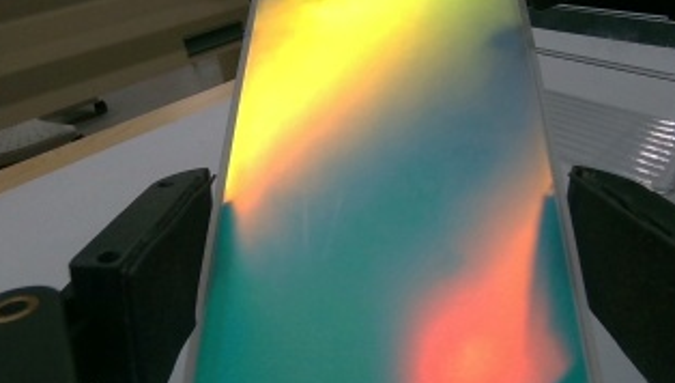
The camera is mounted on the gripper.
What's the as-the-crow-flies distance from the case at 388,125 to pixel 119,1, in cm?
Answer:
about 141 cm
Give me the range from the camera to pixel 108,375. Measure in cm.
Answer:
about 7 cm
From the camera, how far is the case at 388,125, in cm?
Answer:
about 9 cm
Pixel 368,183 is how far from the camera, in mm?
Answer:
about 88 mm
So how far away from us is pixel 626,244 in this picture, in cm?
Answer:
about 8 cm
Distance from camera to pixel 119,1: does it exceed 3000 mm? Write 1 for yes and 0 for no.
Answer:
0
